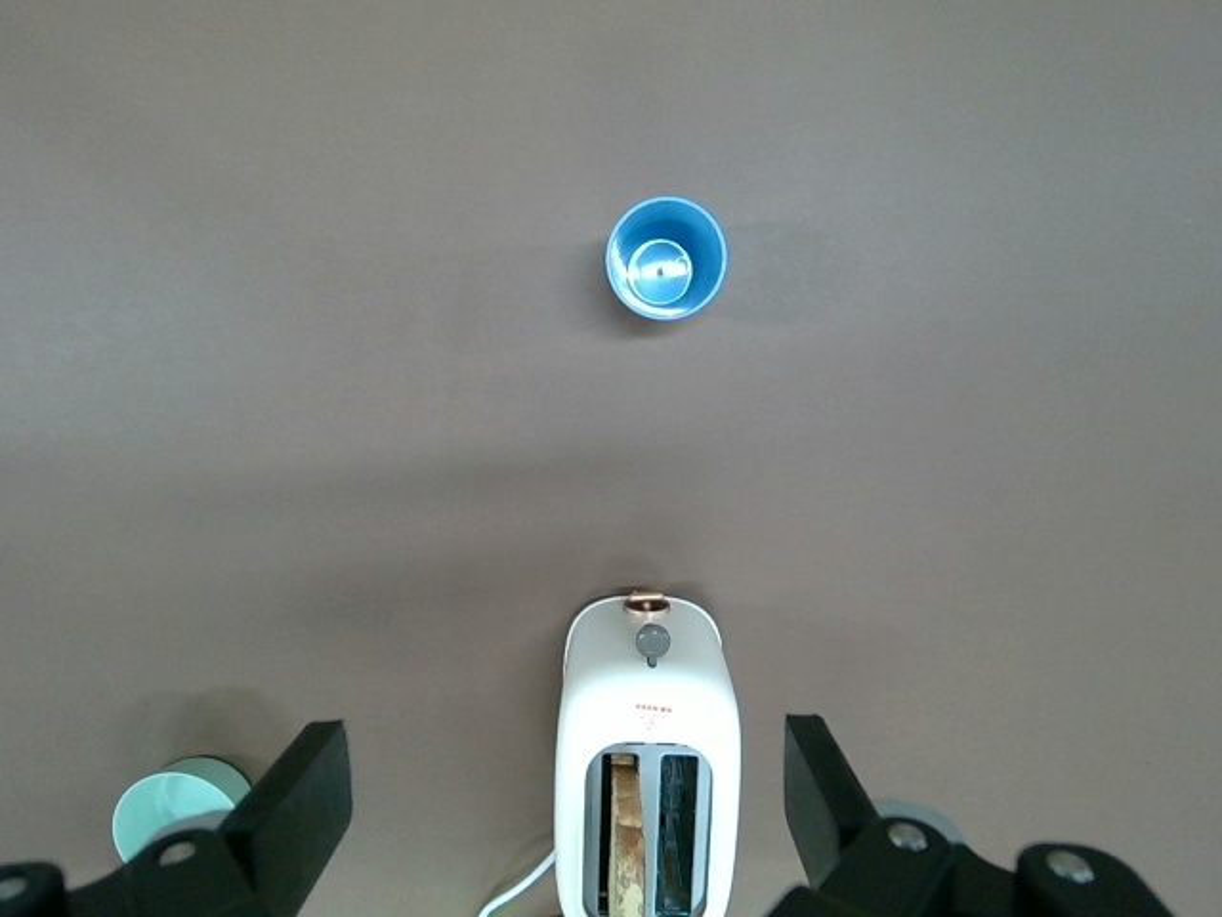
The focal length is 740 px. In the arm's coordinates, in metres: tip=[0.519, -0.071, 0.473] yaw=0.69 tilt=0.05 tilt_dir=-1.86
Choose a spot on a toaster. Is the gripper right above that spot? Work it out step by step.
Toaster: at (646, 755)
Where the gripper would land: (621, 451)
Offset right in the picture ≈ 0.020 m
Offset up in the picture ≈ -0.182 m
Picture right, in the arm's axes = (cos(yaw), sin(yaw)) = (cos(0.69), sin(0.69)) = (0.771, 0.637)
Picture up, in the arm's axes = (-sin(yaw), cos(yaw)) = (-0.637, 0.771)
Move = offset right × picture right + offset up × picture up = 0.020 × (0.771, 0.637) + (-0.182) × (-0.637, 0.771) = (0.131, -0.128) m
Target = tip + move = (0.519, -0.071) + (0.131, -0.128) = (0.650, -0.199) m
Distance to move = √(0.131² + (-0.128)²) = 0.183 m
Lined up (within 0.02 m)? 0.183 ≥ 0.02, so no
